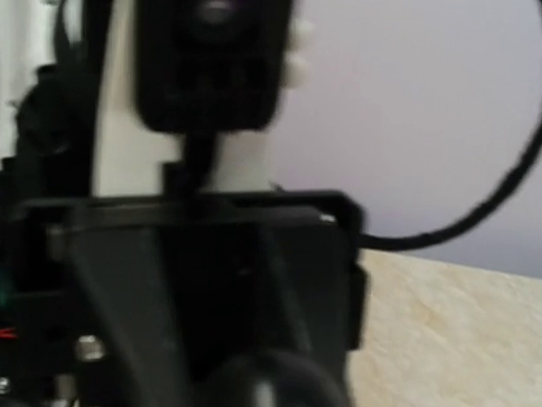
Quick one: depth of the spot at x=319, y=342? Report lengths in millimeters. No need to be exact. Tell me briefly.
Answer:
Maybe 136mm.
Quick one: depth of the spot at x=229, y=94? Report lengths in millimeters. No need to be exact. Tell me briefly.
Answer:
Maybe 150mm.
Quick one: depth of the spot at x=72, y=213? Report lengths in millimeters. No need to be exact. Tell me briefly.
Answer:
Maybe 166mm.
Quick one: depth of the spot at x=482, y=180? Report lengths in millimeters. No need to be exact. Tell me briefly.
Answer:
Maybe 718mm.
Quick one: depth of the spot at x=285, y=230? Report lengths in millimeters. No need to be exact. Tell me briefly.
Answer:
Maybe 161mm.
